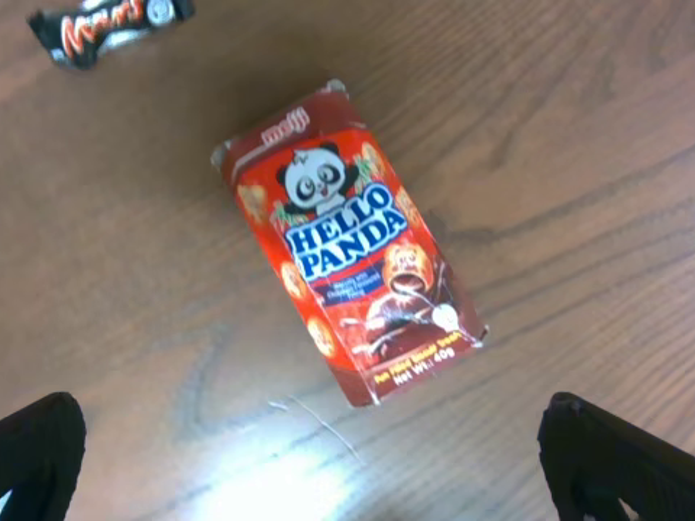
[request] In the real world, how long is the Hello Panda box near (361, 267)? Use centimetres. Answer in JSON.
[reply] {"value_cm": 13.9}
[request] Hey, how wide's the Hello Panda box near (361, 267)? Use centimetres. Answer in JSON.
[reply] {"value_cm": 7.4}
